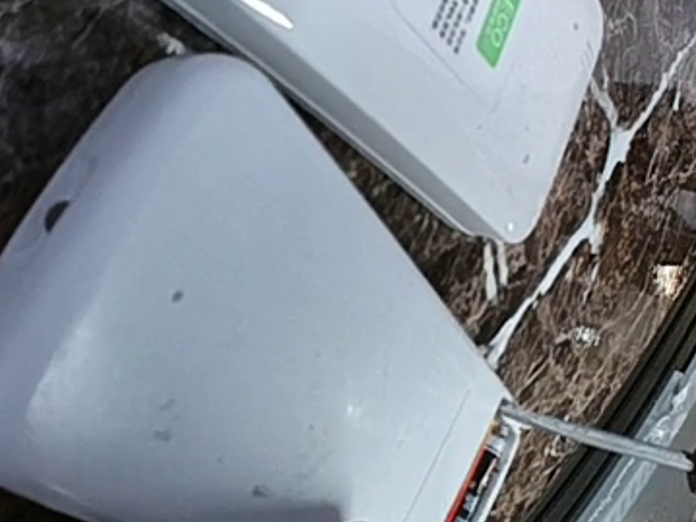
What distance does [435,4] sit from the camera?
8.6 cm

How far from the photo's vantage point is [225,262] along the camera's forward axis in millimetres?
71

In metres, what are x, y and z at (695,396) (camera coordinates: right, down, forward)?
(0.215, 0.085, 0.370)

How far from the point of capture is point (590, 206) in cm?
18.1

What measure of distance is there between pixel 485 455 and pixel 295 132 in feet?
0.33

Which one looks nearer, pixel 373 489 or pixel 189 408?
pixel 189 408

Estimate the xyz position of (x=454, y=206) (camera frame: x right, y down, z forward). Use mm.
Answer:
(18, -9, 109)

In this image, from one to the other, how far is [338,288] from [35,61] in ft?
0.15

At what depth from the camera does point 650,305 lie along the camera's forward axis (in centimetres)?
25.4

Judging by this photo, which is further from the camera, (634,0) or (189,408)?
(634,0)

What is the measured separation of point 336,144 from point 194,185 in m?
0.04

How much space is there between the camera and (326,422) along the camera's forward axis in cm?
9.1

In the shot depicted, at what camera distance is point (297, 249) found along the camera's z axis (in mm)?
78

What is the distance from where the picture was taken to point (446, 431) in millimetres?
121

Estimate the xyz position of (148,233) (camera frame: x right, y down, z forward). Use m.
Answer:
(-0.020, -0.003, 0.064)

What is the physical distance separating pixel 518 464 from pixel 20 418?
17.3 cm

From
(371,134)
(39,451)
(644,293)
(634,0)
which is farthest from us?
(644,293)

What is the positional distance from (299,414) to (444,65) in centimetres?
5.2

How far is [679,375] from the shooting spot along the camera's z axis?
32.1 cm

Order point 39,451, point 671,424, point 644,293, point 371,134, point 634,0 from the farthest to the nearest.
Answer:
point 671,424, point 644,293, point 634,0, point 371,134, point 39,451

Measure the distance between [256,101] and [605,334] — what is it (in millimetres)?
187

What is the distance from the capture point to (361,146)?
0.10 meters
